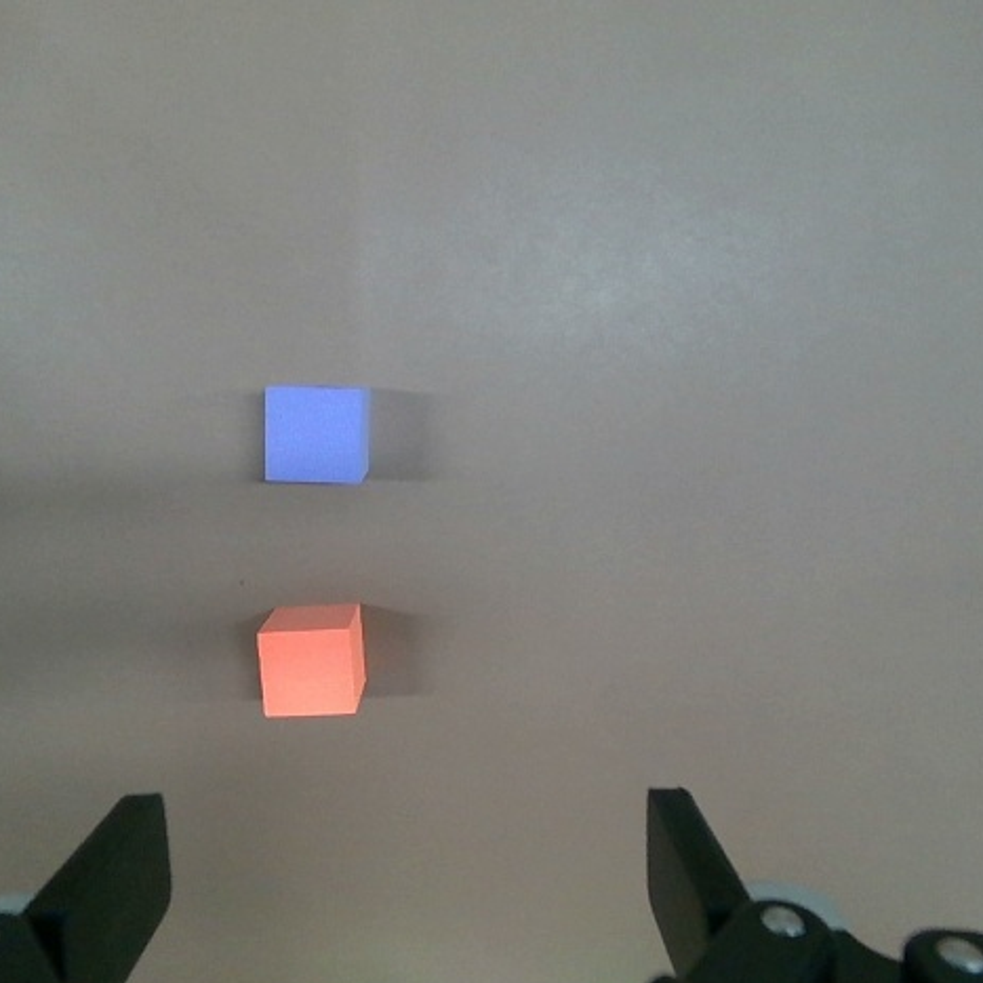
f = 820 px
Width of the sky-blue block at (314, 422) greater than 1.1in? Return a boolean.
true

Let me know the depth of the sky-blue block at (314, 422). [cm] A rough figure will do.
The distance from the camera to the sky-blue block at (314, 422) is 51cm.

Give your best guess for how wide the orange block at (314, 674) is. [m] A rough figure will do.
The true width of the orange block at (314, 674) is 0.07m.

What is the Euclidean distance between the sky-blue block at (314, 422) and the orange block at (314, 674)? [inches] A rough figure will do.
The sky-blue block at (314, 422) and the orange block at (314, 674) are 7in apart.

